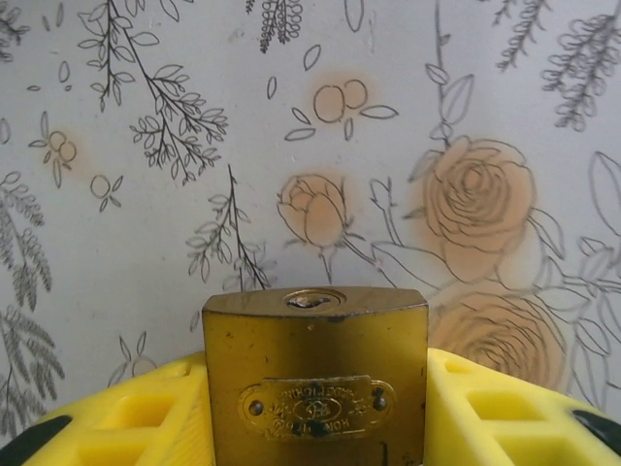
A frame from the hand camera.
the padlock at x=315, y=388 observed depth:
74 mm
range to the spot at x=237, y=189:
97 mm
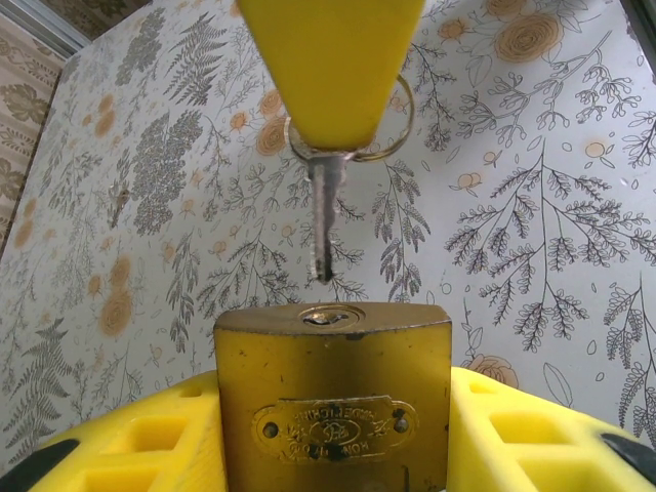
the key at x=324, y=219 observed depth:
82 mm
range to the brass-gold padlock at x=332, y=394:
75 mm
